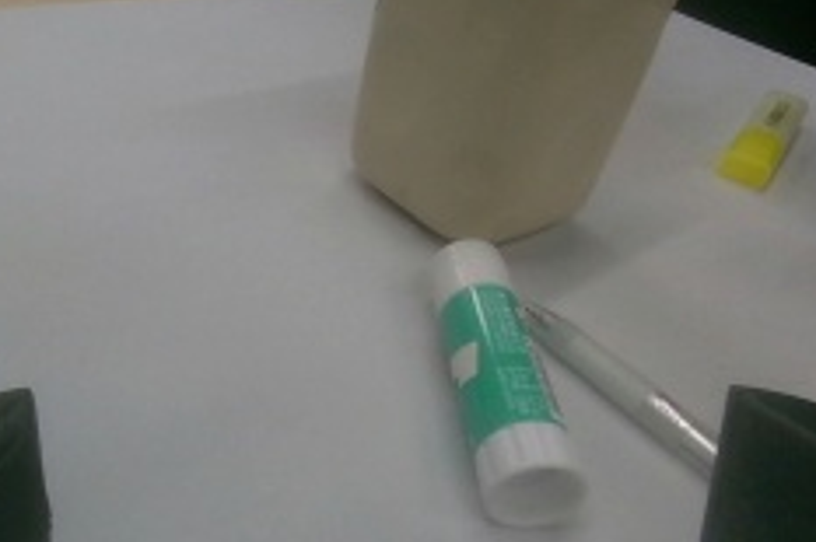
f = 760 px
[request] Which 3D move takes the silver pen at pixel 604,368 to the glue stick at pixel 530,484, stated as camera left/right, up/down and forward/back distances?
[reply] 3.8 cm left / 2.8 cm down / 5.2 cm back.
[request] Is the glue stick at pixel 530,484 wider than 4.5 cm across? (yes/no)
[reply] No.
